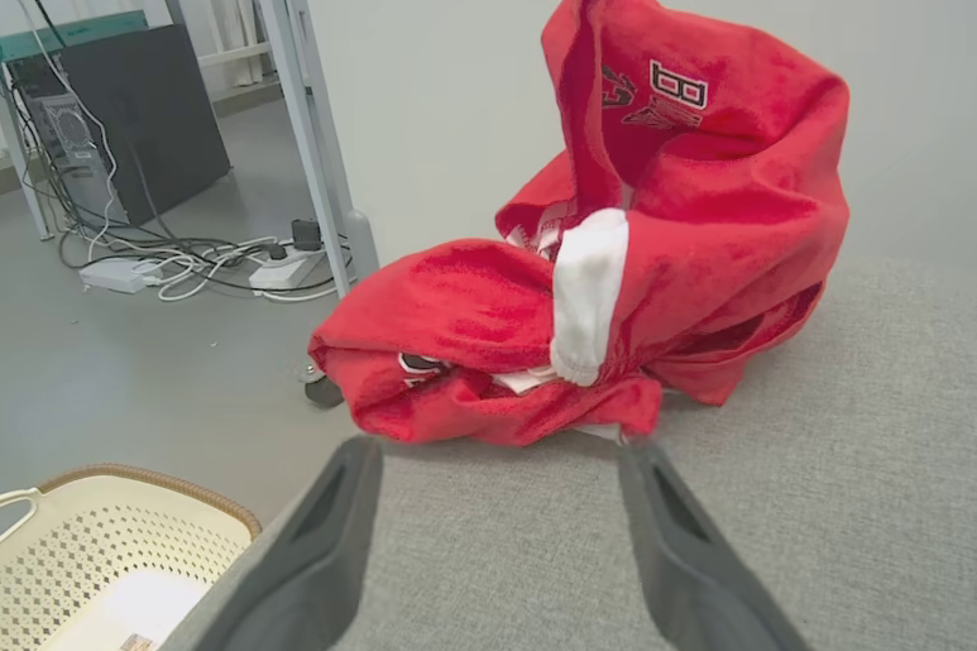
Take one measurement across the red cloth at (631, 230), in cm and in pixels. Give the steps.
True size ≈ 20.4 cm
Edges: (478, 437), (774, 38)
Size in pixels = √((774 − 478)² + (437 − 38)²) = 497 px
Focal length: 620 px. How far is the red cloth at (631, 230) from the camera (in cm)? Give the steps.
Depth = focal length × true size / size in pixels = 620 × 20.4 / 497 = 25.4 cm
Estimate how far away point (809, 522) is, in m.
0.22
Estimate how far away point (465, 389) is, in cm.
25.6
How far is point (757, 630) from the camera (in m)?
0.07
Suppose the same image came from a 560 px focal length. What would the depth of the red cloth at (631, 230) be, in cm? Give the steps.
Depth = focal length × true size / size in pixels = 560 × 20.4 / 497 = 23.0 cm
